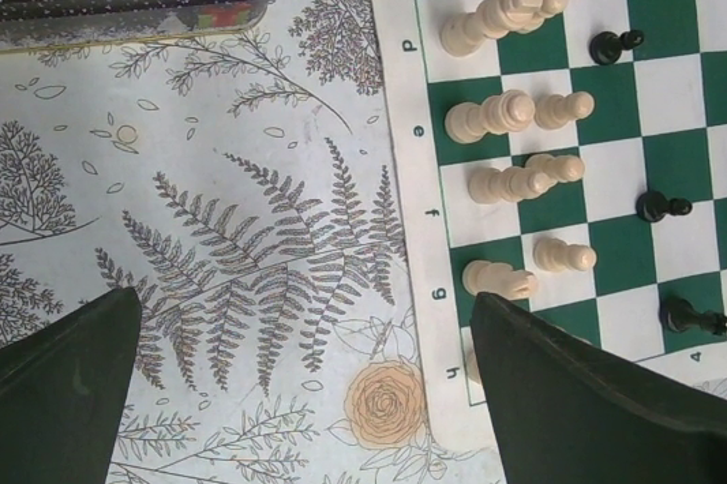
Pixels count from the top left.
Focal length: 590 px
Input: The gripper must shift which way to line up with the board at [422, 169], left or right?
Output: Right
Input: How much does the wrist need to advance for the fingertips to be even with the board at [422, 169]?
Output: 0.105 meters
